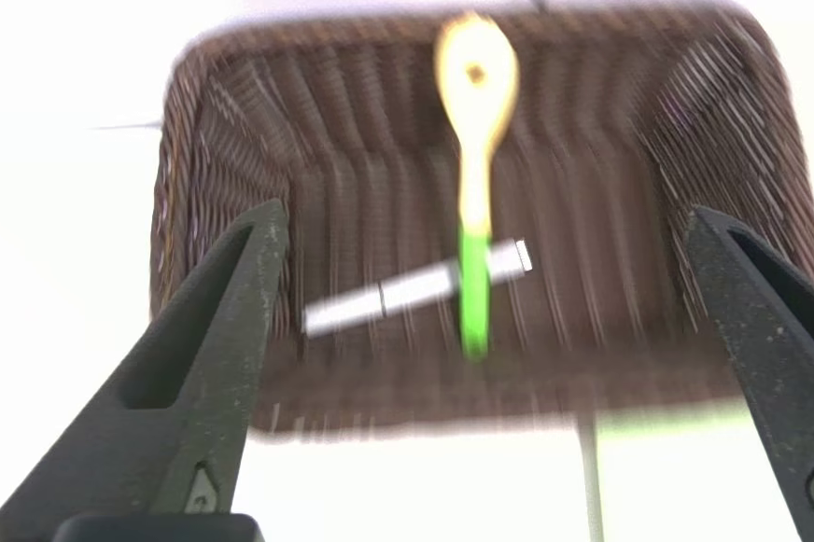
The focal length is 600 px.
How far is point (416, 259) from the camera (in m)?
0.37
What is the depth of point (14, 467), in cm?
35.2
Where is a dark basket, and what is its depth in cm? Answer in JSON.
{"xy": [652, 128], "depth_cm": 37.6}
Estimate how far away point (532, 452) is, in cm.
34.2
